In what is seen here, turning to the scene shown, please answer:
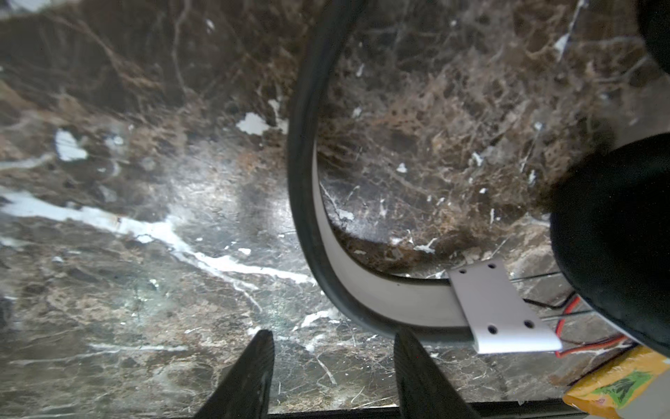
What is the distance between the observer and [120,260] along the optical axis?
106 millimetres

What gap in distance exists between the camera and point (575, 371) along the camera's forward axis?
0.994 ft

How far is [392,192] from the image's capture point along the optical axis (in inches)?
4.57

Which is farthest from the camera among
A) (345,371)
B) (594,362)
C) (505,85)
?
(594,362)

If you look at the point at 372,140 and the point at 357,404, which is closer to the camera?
the point at 372,140

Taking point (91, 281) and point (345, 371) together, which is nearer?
point (91, 281)

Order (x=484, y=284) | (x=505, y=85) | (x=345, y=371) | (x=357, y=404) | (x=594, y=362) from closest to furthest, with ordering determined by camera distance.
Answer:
(x=505, y=85)
(x=484, y=284)
(x=345, y=371)
(x=357, y=404)
(x=594, y=362)

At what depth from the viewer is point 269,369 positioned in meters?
0.08

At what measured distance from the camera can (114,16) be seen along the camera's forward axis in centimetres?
6.8

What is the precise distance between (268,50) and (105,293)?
0.422 ft

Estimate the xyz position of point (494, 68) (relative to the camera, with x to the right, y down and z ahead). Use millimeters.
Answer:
(67, -54, 97)

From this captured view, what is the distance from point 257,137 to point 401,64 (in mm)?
61

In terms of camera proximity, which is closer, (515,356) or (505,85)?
(505,85)

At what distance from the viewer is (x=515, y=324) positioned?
0.359 ft

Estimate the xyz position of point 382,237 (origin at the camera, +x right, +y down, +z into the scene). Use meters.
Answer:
(0.028, 0.015, 0.129)

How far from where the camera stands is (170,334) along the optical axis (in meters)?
0.13

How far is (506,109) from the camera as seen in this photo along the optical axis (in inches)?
4.19

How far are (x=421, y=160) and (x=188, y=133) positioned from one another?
98mm

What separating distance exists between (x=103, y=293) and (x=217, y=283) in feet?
0.17

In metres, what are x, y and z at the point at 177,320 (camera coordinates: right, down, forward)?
(-0.086, 0.057, 0.130)

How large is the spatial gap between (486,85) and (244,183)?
4.32 inches

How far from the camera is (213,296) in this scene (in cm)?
12.7

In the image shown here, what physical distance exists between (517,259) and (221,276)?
0.19m
